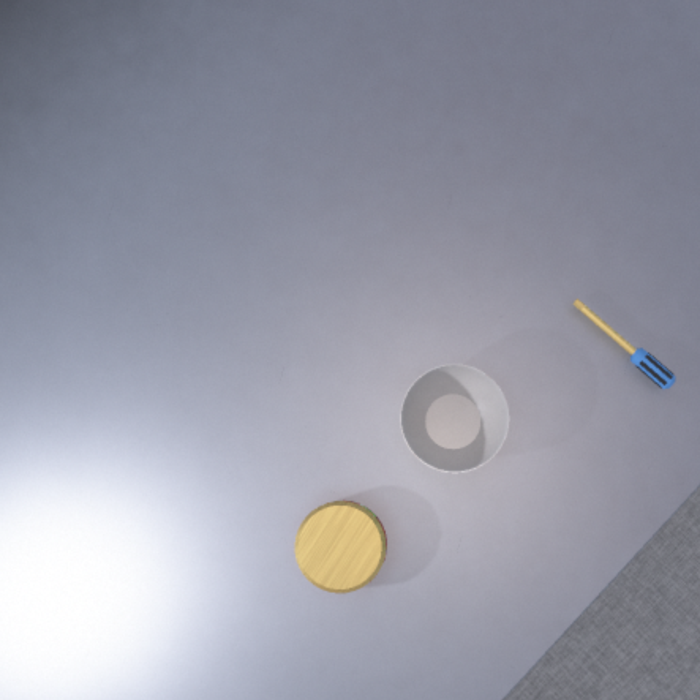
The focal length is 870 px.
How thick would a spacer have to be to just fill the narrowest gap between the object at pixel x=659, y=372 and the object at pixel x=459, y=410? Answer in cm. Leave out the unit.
11.7
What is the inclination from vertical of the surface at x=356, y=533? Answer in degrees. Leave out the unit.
90
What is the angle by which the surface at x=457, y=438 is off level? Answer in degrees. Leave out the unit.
1
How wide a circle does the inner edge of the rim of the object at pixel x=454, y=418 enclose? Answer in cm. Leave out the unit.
9.9
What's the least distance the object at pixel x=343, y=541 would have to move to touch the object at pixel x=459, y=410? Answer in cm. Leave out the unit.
6.7
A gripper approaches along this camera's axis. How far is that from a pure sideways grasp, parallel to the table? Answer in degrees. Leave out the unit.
80
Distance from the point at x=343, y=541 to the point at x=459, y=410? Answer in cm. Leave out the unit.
16.9
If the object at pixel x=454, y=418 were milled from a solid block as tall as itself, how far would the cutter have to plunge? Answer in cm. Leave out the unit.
4.2
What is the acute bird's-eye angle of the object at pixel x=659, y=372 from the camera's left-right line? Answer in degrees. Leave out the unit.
42
